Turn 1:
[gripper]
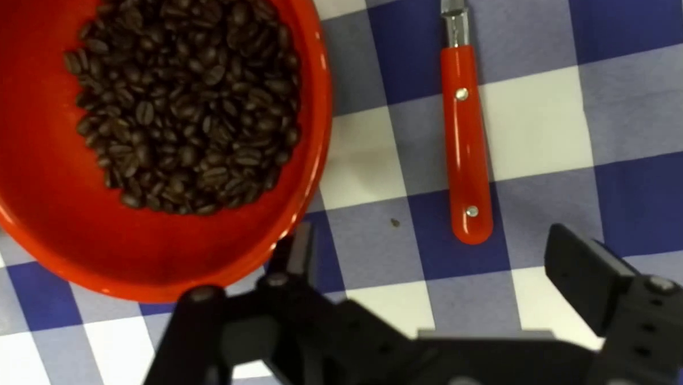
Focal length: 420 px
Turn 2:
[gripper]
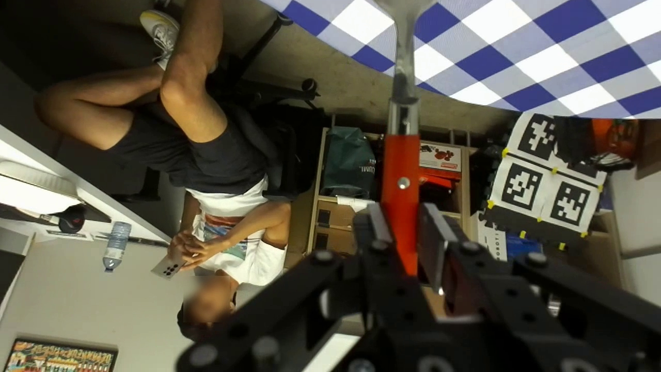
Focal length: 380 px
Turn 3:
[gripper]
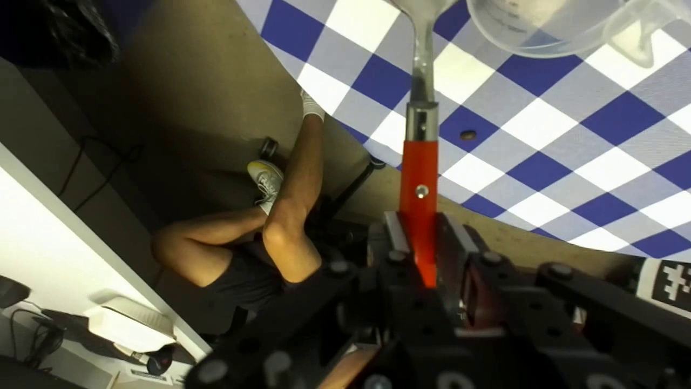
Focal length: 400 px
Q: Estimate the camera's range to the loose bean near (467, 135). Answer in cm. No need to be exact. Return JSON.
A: {"answer_cm": 37}
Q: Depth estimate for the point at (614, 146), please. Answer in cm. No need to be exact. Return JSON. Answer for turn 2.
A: {"answer_cm": 118}
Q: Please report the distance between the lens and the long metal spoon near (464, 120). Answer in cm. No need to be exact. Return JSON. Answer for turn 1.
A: {"answer_cm": 18}
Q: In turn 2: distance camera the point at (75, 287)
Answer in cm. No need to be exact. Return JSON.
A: {"answer_cm": 196}
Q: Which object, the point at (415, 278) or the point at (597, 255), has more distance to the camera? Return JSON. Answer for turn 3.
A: {"answer": "point at (597, 255)"}
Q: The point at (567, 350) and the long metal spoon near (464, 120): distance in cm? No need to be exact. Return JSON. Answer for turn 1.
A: {"answer_cm": 11}
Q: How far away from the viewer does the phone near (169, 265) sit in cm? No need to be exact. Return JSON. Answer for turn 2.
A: {"answer_cm": 108}
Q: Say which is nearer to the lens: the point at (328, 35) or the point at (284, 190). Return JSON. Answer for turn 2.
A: {"answer": "point at (328, 35)"}
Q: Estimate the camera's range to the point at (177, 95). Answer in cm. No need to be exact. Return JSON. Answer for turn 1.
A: {"answer_cm": 19}
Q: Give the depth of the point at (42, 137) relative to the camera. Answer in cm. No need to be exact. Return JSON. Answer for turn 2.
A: {"answer_cm": 158}
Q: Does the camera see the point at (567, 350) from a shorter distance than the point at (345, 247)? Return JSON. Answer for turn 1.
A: {"answer": true}
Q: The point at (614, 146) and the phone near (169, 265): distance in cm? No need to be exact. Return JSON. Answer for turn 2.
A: {"answer_cm": 138}
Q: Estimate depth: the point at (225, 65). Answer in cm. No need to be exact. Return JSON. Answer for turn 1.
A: {"answer_cm": 19}
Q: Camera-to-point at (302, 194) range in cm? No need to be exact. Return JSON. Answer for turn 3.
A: {"answer_cm": 112}
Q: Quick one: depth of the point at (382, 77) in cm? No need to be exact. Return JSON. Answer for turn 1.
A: {"answer_cm": 19}
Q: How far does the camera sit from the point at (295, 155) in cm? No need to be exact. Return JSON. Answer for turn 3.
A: {"answer_cm": 117}
